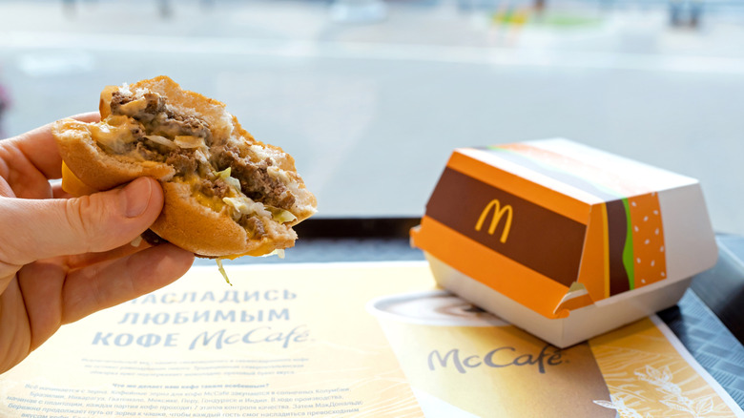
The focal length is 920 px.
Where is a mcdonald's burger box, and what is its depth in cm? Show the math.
Position in the image: (563, 237)
Edge pixels: (414, 228), (714, 251)
Size in the image = √((714 − 414)² + (251 − 228)²) = 301 px
Actual size ≈ 15.0 cm
Distance = focal length × actual size ÷ size in the image = 920 × 15.0 ÷ 301 = 45.8 cm
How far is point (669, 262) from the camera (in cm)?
45.9
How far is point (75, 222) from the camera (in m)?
0.363
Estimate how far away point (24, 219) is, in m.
0.359
